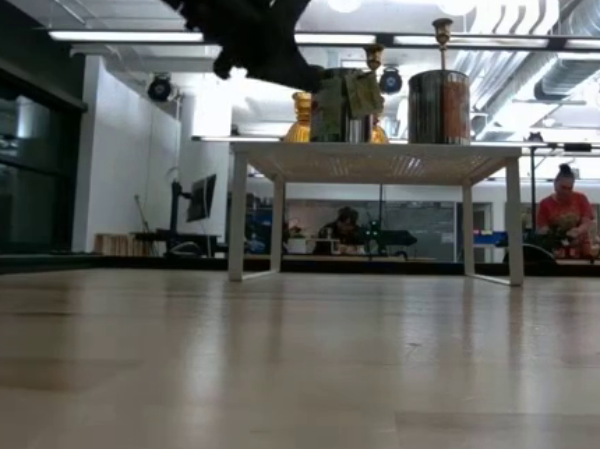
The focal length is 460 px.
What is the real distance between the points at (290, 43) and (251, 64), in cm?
5.0
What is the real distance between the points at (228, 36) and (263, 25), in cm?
7.1
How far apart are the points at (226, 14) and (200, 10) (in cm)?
2.4
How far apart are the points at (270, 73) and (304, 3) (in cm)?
10.6
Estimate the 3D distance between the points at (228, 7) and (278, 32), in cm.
7.7
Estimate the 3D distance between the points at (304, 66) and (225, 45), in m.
0.083
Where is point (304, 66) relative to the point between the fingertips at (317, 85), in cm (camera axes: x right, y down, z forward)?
-1.1, -1.5, -2.2
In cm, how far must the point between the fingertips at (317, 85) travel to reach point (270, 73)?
5.5
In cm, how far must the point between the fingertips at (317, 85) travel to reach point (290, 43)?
5.6
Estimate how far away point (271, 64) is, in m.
0.456
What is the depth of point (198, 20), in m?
0.436
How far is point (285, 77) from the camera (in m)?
0.485
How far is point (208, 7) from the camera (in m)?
0.425
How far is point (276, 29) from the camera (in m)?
0.389
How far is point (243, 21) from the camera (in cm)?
43.8
